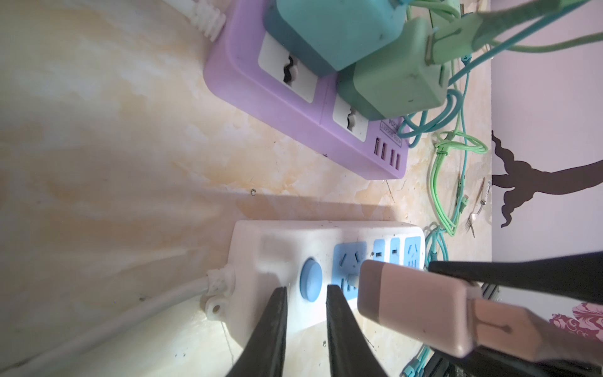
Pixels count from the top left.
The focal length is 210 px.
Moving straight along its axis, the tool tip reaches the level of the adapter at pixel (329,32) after 4.0 centimeters.
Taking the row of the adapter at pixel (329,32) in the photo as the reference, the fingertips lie below it.
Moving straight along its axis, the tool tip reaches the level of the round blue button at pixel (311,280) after 1.4 centimeters.
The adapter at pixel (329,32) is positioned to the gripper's right.
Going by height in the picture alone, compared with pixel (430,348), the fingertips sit higher.
